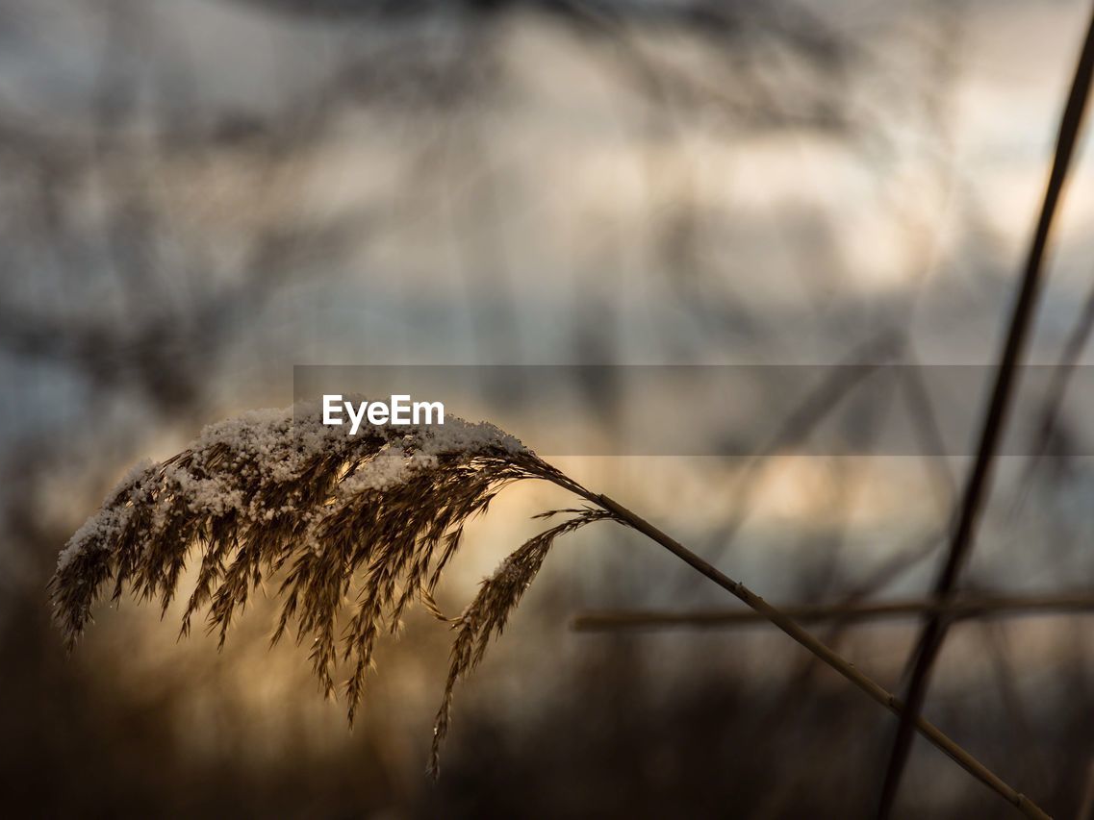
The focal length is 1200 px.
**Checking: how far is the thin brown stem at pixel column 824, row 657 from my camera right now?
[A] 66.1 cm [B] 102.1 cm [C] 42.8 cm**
[C]

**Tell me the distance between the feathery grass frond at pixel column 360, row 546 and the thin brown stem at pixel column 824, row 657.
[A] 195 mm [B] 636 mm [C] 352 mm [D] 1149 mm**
[A]

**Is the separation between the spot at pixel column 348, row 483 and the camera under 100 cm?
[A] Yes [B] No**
[A]

